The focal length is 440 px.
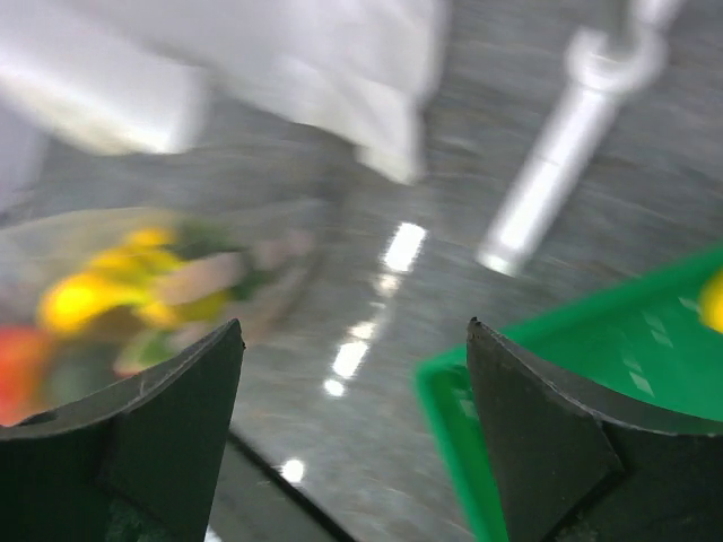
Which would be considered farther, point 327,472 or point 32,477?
point 327,472

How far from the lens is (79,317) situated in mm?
319

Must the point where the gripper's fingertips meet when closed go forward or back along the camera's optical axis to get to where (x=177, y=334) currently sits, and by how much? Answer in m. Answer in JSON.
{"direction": "forward", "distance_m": 0.194}

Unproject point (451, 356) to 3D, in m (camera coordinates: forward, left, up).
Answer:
(0.352, -0.073, -0.067)

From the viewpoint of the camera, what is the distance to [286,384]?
1.614ft

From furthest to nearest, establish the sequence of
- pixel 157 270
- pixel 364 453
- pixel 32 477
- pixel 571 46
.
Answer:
1. pixel 364 453
2. pixel 571 46
3. pixel 157 270
4. pixel 32 477

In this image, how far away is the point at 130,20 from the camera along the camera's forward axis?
46.8 centimetres

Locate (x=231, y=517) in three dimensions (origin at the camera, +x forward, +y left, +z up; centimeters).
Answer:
(52.3, 15.4, -29.4)

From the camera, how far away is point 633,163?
350mm

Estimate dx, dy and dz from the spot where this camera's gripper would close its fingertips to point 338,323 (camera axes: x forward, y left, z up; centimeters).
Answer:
(31.5, 2.0, -3.3)

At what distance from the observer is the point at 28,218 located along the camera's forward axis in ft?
2.33

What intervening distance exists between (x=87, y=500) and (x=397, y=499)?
424 mm

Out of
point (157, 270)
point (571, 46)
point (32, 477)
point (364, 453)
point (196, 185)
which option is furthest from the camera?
point (196, 185)

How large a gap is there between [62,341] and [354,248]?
0.863 feet

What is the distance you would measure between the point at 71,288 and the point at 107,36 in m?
0.18

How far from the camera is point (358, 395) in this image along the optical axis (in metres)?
0.45

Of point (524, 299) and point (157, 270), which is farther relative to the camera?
point (524, 299)

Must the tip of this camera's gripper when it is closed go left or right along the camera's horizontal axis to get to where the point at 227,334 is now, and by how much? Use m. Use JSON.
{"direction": "left", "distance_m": 0.039}

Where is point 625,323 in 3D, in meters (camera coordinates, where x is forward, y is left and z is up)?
(0.349, -0.212, -0.041)

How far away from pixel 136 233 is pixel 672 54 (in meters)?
0.44

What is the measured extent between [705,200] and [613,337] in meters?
0.12

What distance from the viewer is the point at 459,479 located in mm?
349

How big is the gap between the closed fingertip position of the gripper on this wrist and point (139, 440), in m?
0.08

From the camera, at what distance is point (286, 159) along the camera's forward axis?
0.49 metres

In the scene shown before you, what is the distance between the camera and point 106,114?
20.5cm

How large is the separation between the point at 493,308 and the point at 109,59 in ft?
1.09

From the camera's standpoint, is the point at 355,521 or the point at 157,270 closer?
the point at 157,270
